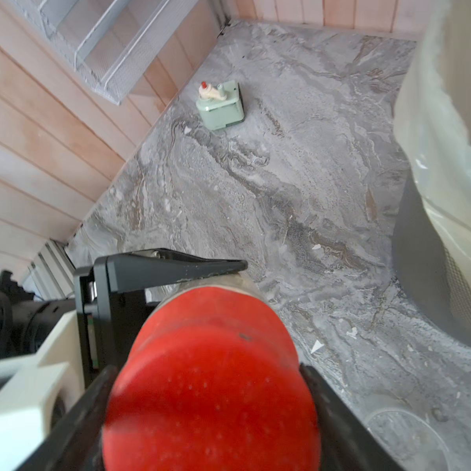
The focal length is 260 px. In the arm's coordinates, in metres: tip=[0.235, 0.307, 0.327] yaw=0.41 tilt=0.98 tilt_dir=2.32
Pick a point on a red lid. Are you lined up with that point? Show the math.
Red lid: pixel (209, 378)
Going straight down, the gripper lands at: (213, 382)
Gap right in the image ~ 0.011 m
Gap up in the image ~ 0.002 m
Image right, in the arm's axes = (cos(yaw), sin(yaw)) = (cos(0.41), sin(0.41)) = (0.917, 0.399)
Image up, in the arm's axes = (-sin(yaw), cos(yaw)) = (-0.399, 0.917)
Move = gap right * image right + gap up * image up = 0.011 * (0.917, 0.399) + 0.002 * (-0.399, 0.917) = (0.009, 0.006) m
New position = tip + move = (0.235, 0.307) + (0.009, 0.006) = (0.244, 0.313) m
Distance to move = sqrt(0.009**2 + 0.006**2) = 0.011 m
Lined up (within 0.02 m)? 0.011 < 0.02, so yes
